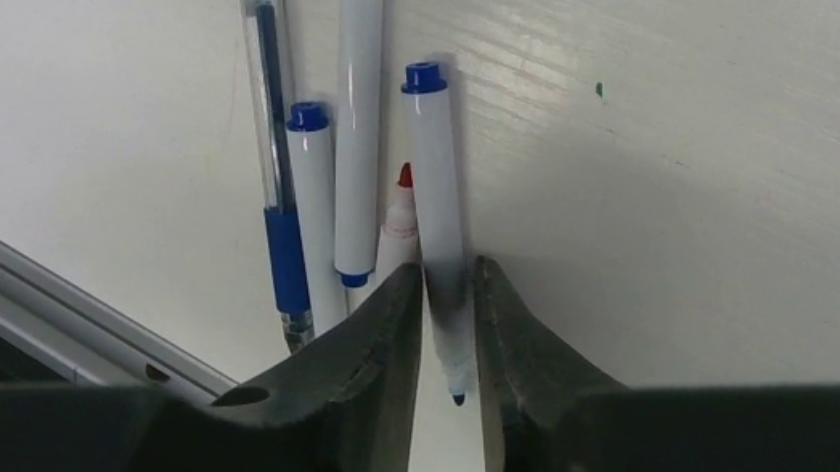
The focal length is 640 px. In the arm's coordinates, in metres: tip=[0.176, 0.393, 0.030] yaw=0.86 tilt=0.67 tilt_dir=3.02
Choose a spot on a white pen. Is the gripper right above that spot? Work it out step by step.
White pen: at (434, 182)
Going straight down, the gripper lands at: (447, 276)
Offset right in the image ≈ 0.000 m
Offset up in the image ≈ 0.025 m
Image right, in the arm's axes = (cos(yaw), sin(yaw)) = (cos(0.86), sin(0.86)) = (0.652, 0.758)
Image up, in the arm's axes = (-sin(yaw), cos(yaw)) = (-0.758, 0.652)
Move = offset right × image right + offset up × image up = 0.000 × (0.652, 0.758) + 0.025 × (-0.758, 0.652) = (-0.019, 0.016) m
New position = tip + move = (0.176, 0.393) + (-0.019, 0.016) = (0.157, 0.409) m
Length of the move = √((-0.019)² + 0.016²) = 0.025 m
Lined up (within 0.02 m)? 0.025 ≥ 0.02, so no
